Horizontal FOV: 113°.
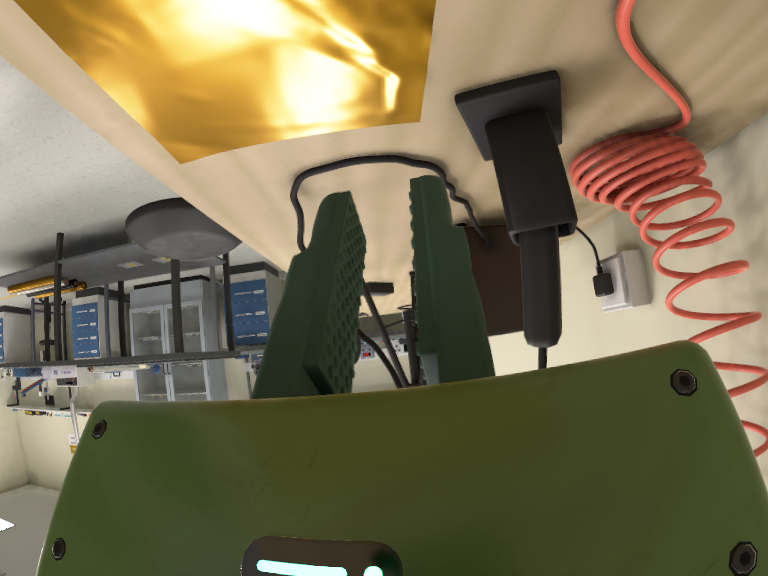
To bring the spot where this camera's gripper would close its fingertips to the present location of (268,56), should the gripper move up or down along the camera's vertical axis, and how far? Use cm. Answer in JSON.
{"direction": "up", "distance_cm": 10.8}

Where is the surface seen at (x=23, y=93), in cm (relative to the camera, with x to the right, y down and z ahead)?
(-124.0, -66.9, 79.9)

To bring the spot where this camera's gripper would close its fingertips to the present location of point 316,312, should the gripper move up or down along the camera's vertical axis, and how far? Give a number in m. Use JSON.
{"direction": "down", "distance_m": 0.042}

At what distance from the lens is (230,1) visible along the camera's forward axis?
15.5cm

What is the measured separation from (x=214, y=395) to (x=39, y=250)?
2257 mm

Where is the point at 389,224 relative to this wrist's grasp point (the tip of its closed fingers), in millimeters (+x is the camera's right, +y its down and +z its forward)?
(7, -62, 458)

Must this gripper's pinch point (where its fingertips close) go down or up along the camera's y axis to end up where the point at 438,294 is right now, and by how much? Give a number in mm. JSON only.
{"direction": "down", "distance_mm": 38}

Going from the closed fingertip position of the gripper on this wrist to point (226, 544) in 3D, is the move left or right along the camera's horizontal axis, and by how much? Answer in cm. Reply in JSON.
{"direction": "left", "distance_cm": 2.1}

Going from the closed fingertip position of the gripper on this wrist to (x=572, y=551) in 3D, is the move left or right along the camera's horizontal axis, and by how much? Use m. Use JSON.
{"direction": "right", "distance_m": 0.018}

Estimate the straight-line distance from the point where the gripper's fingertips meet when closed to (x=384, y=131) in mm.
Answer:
207

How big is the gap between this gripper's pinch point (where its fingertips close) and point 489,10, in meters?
0.15

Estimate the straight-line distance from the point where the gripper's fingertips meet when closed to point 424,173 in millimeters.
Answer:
299

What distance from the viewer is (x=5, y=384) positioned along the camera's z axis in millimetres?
3857

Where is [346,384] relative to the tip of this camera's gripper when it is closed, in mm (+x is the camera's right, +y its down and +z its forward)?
(-10, 59, -53)

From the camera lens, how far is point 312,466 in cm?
4.4

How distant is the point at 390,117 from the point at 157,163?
0.707 ft

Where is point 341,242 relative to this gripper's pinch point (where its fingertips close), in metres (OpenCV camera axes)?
(-0.013, 0.024, -0.037)

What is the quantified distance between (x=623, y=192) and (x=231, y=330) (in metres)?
2.66

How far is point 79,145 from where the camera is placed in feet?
3.98

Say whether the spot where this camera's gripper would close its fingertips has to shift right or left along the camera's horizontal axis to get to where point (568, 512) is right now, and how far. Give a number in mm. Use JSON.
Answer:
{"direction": "right", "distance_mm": 18}
